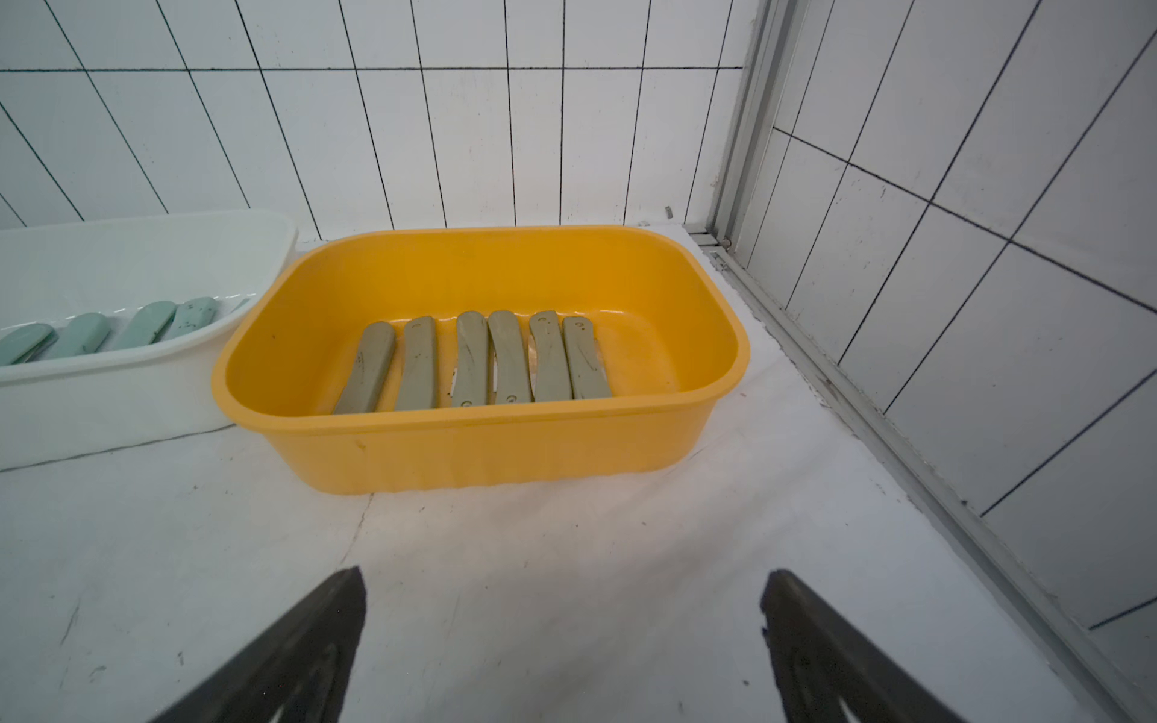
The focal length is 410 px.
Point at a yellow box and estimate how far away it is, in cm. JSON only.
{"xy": [476, 444], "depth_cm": 17.6}
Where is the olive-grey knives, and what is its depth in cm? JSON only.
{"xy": [472, 360], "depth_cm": 25.6}
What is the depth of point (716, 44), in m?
0.399
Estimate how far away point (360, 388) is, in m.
0.238
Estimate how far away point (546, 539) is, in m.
0.189
